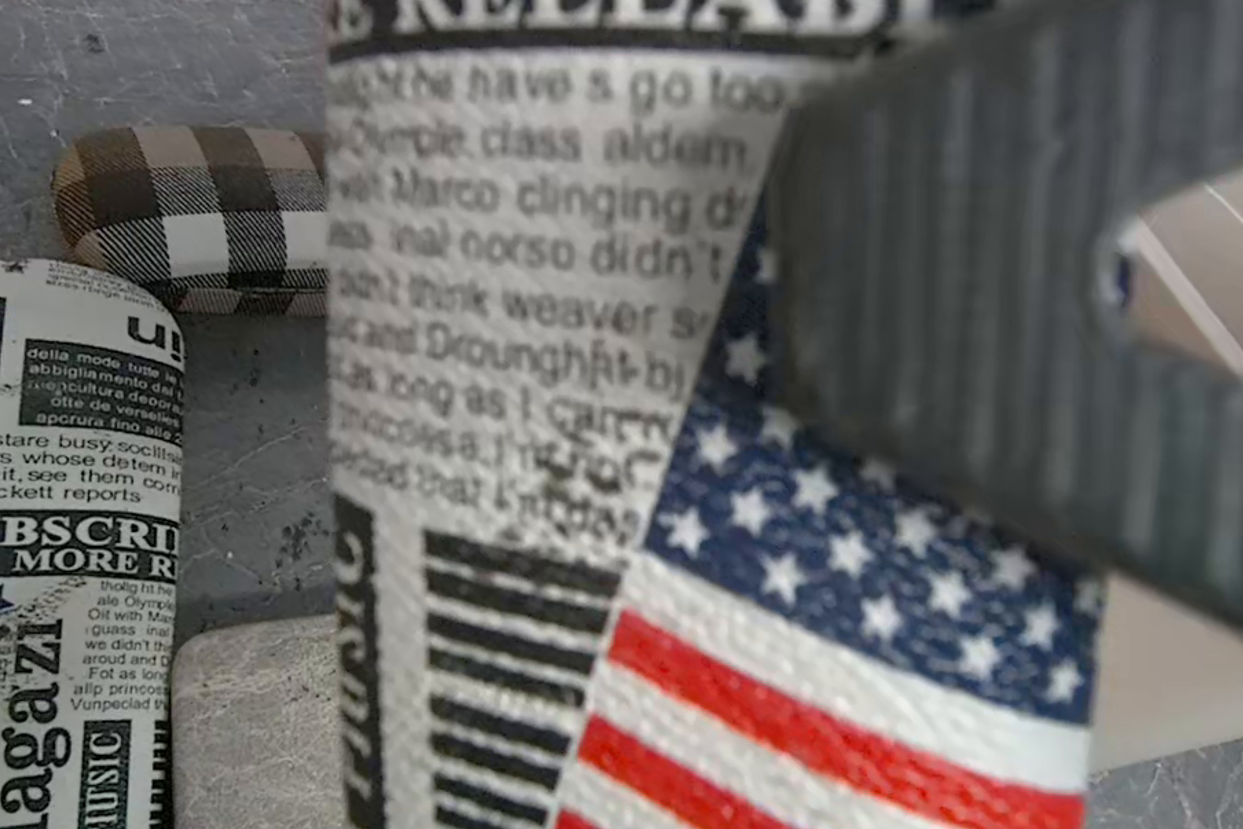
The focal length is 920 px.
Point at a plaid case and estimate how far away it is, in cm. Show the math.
Location: (200, 213)
Endpoints: (187, 310), (190, 126)
Size in pixels = √((190 - 187)² + (310 - 126)²) = 184 px
Real size ≈ 5.6 cm
Depth = focal length × real size / size in pixels = 920 × 5.6 / 184 = 28.0 cm
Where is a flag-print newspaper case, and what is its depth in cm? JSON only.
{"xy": [715, 470], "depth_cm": 5.7}
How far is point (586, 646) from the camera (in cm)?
6.1
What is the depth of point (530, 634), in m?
0.061
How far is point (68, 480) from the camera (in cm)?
22.2
